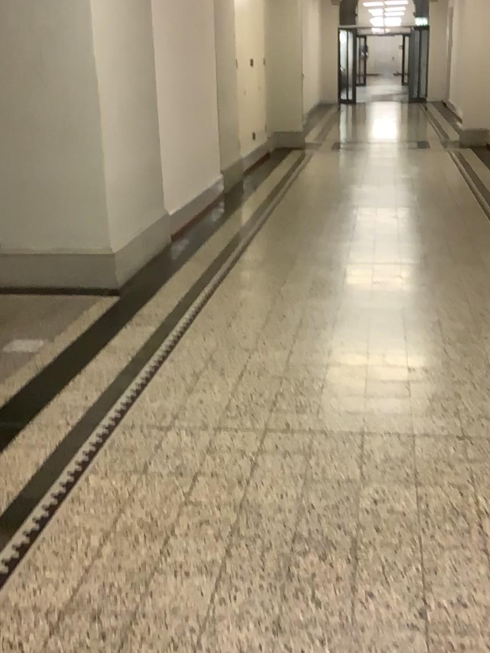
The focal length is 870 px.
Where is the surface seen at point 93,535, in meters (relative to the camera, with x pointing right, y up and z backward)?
(-0.49, -0.67, -2.86)

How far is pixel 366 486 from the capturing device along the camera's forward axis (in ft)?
10.2

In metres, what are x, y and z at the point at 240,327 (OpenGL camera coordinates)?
(-0.03, 0.00, -4.89)

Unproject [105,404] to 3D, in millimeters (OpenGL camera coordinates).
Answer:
(-614, -344, -3886)

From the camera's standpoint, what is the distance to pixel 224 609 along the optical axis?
2466 millimetres

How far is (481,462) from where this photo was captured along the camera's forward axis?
3.23 metres

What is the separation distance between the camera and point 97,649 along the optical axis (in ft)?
7.63

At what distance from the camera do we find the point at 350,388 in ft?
13.1

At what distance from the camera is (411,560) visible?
2.64 metres

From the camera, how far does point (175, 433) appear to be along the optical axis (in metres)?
3.58

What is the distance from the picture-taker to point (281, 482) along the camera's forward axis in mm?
3154

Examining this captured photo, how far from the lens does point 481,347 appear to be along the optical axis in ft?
14.5
